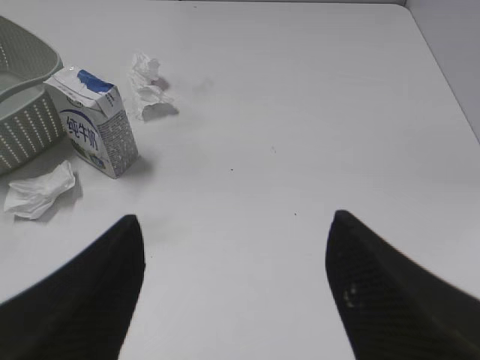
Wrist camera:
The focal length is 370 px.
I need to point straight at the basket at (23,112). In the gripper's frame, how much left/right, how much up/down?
left: 21.7 centimetres, down: 3.5 centimetres

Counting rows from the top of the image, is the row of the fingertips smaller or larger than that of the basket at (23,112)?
larger

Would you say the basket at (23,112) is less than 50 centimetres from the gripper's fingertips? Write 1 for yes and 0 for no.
1

